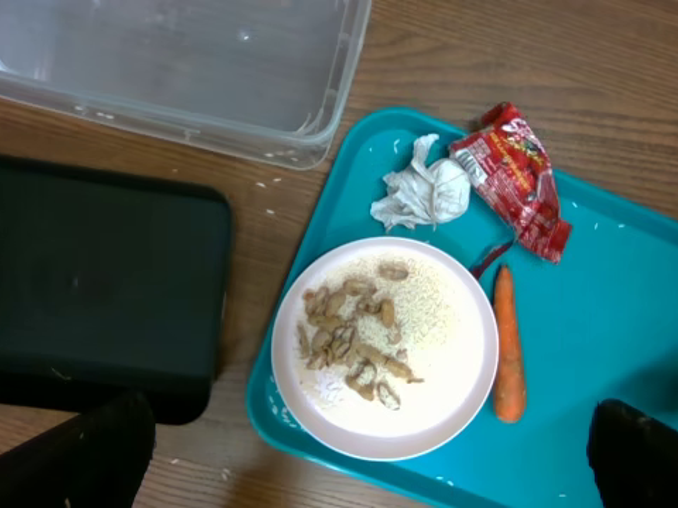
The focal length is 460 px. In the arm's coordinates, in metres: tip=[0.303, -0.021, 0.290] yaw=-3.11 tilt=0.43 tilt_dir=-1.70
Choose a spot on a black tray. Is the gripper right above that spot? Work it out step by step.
Black tray: pixel (75, 254)
Where the gripper would land: (346, 283)
Offset right in the picture: about -0.223 m
Offset up in the picture: about 0.022 m
Picture right, in the arm's axes = (cos(yaw), sin(yaw)) = (cos(-3.11), sin(-3.11)) = (-1.000, -0.032)
Picture up, in the arm's axes = (-sin(yaw), cos(yaw)) = (0.032, -1.000)
Move = offset right * picture right + offset up * picture up = -0.223 * (-1.000, -0.032) + 0.022 * (0.032, -1.000) = (0.224, -0.015) m
New position = tip + move = (0.303, -0.021) + (0.224, -0.015) = (0.527, -0.036) m
Distance to move = sqrt(0.224^2 + (-0.015)^2) = 0.225 m
Lined up (within 0.02 m)? 0.225 >= 0.02, so no
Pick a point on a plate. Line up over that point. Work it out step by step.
Plate: pixel (363, 445)
Where the gripper would land: (346, 283)
Offset right in the picture: about 0.016 m
Offset up in the picture: about -0.137 m
Picture right, in the arm's axes = (cos(yaw), sin(yaw)) = (cos(-3.11), sin(-3.11)) = (-1.000, -0.032)
Picture up, in the arm's axes = (-sin(yaw), cos(yaw)) = (0.032, -1.000)
Move = offset right * picture right + offset up * picture up = 0.016 * (-1.000, -0.032) + (-0.137) * (0.032, -1.000) = (-0.020, 0.136) m
New position = tip + move = (0.303, -0.021) + (-0.020, 0.136) = (0.283, 0.115) m
Distance to move = sqrt((-0.020)^2 + 0.136^2) = 0.137 m
Lined up before the move (within 0.02 m)? 0.137 >= 0.02, so no
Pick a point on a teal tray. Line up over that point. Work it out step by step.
Teal tray: pixel (623, 311)
Where the gripper would land: (346, 283)
Offset right in the picture: about 0.245 m
Offset up in the picture: about -0.024 m
Picture right, in the arm's axes = (cos(yaw), sin(yaw)) = (cos(-3.11), sin(-3.11)) = (-1.000, -0.032)
Picture up, in the arm's axes = (-sin(yaw), cos(yaw)) = (0.032, -1.000)
Move = offset right * picture right + offset up * picture up = 0.245 * (-1.000, -0.032) + (-0.024) * (0.032, -1.000) = (-0.246, 0.016) m
New position = tip + move = (0.303, -0.021) + (-0.246, 0.016) = (0.057, -0.005) m
Distance to move = sqrt((-0.246)^2 + 0.016^2) = 0.247 m
Lined up before the move (within 0.02 m)? 0.247 >= 0.02, so no
